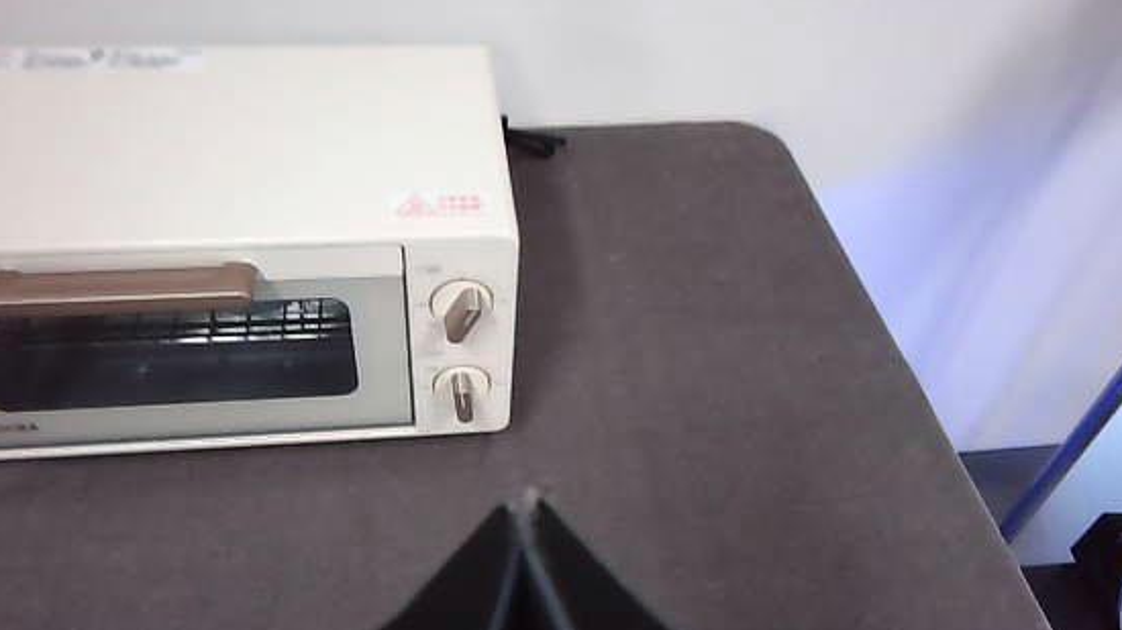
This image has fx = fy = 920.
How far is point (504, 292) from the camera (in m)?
0.529
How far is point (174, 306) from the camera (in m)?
0.473
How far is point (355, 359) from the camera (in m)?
0.564
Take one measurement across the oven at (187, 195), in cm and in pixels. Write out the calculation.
True span ≈ 26.0 cm
Opposite edges: (184, 49), (193, 448)
Span in the image = √((193 − 184)² + (448 − 49)²) = 399 px
